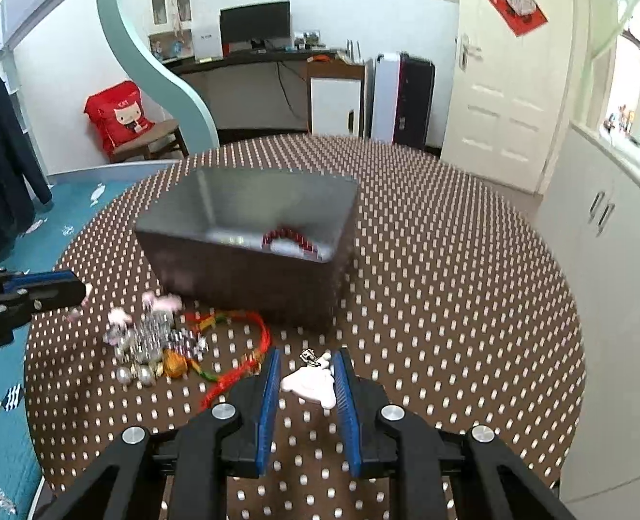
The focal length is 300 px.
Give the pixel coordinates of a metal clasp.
(309, 356)
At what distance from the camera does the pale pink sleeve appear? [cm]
no pale pink sleeve in this image
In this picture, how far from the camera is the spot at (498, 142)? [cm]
174.0 centimeters
